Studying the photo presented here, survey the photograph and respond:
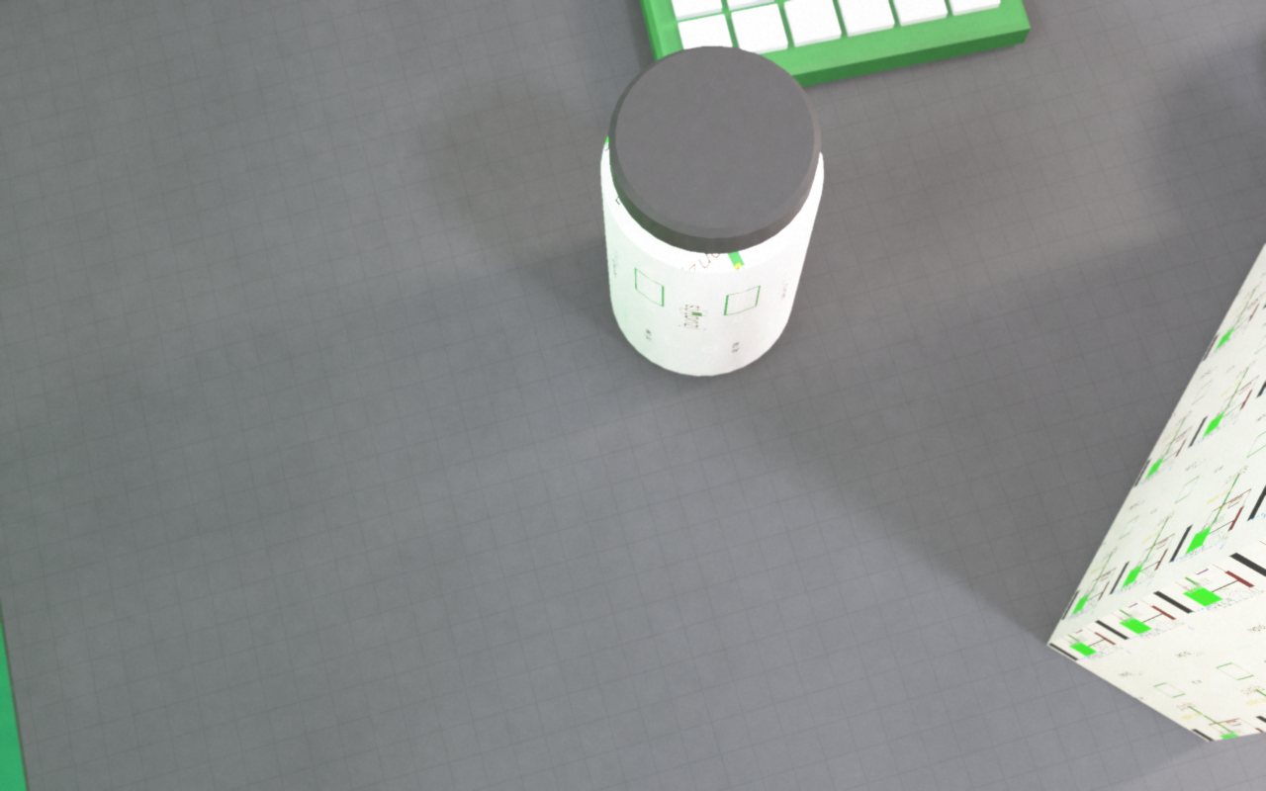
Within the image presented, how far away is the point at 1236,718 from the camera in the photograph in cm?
41.4

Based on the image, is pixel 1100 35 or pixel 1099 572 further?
pixel 1100 35

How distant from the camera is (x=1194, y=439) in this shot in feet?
1.39

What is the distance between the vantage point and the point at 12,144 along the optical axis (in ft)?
1.70

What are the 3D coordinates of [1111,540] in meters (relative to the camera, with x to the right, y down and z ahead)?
(0.150, 0.045, 0.458)

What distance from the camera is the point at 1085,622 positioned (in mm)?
423

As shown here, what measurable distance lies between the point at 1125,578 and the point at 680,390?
155mm

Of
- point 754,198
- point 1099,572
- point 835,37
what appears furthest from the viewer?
point 835,37

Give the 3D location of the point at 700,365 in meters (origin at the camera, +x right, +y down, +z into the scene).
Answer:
(0.022, -0.010, 0.473)

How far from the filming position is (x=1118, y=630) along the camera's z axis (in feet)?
1.33

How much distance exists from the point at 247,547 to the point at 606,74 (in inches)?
8.12

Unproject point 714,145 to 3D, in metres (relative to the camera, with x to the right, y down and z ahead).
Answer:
(0.021, -0.066, 0.384)

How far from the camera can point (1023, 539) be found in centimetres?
47.2

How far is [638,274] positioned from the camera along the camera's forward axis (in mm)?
418

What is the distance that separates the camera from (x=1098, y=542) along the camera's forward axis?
1.546ft

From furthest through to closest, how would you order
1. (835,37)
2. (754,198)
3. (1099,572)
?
(835,37), (1099,572), (754,198)

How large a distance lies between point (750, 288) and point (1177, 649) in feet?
0.49

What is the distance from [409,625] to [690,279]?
0.15 meters

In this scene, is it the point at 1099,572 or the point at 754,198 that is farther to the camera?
the point at 1099,572

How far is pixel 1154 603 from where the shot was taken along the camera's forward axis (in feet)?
1.21

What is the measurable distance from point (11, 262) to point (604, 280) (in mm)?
205

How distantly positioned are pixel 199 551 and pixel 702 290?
0.19 metres
